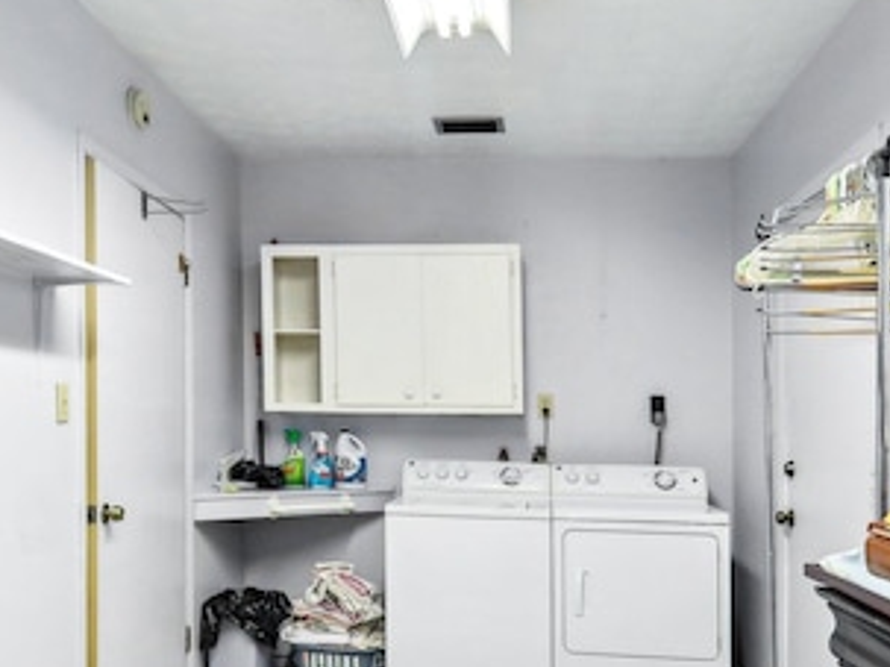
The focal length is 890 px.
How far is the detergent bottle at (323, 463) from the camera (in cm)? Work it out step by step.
Endpoints: (321, 430), (321, 489)
Real size ≈ 28.9 cm
Size in pixels = 489 − 430 = 59 px
Depth = focal length × real size ÷ size in pixels = 890 × 28.9 ÷ 59 = 435.9 cm
